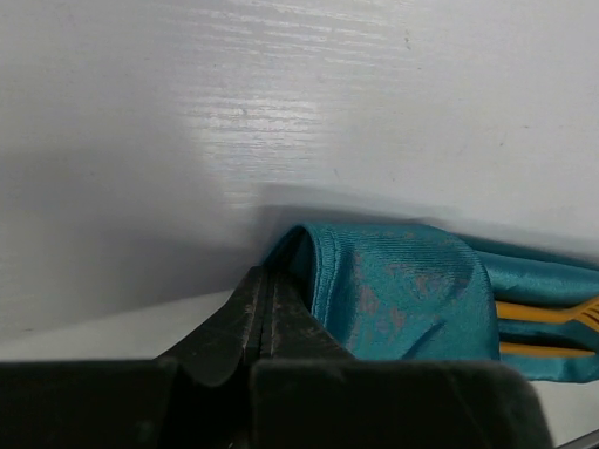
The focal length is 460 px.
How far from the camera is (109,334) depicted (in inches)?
5.40

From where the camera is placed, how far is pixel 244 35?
105 millimetres

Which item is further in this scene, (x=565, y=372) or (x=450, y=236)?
(x=565, y=372)

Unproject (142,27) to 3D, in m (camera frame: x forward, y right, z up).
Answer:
(0.095, -0.033, 0.041)

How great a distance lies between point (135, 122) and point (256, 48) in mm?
33

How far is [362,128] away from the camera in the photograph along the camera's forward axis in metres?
0.134

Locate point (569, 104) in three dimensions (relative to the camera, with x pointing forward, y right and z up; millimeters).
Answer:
(168, 98, 44)

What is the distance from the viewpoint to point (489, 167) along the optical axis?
16.9 centimetres

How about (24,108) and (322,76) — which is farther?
(322,76)

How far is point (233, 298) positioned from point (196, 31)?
6.2 centimetres

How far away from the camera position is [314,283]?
13.3cm

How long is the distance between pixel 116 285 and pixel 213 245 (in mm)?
29

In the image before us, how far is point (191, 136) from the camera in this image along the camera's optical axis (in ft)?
0.371

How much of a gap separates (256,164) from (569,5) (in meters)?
0.109

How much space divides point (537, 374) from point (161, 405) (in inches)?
10.29

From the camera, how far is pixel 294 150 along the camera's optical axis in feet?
0.422

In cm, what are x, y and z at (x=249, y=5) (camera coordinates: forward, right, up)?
(10.2, -1.1, 4.9)

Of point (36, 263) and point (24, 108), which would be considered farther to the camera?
point (36, 263)

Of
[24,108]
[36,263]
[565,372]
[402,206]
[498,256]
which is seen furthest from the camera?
[565,372]

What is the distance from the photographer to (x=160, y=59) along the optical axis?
0.328 feet

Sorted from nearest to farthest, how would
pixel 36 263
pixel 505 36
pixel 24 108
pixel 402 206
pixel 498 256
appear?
pixel 24 108
pixel 36 263
pixel 505 36
pixel 402 206
pixel 498 256

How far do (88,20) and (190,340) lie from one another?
67 mm

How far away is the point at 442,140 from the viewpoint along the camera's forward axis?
15.1 cm
